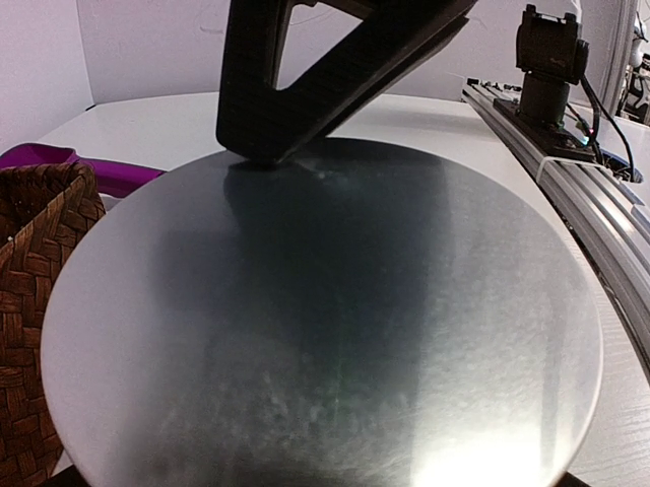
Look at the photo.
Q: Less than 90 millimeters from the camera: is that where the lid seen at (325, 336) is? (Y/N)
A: Y.
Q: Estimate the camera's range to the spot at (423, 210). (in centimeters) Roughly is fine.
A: The camera is 7 centimeters from the spot at (423, 210).
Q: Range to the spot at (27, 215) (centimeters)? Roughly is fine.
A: It's about 16 centimeters away.
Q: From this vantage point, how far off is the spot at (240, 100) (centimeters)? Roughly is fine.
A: Estimated at 7 centimeters.
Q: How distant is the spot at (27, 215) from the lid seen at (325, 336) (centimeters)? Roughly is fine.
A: I'd say 20 centimeters.
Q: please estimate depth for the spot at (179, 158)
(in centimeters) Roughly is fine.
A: The camera is 32 centimeters from the spot at (179, 158).
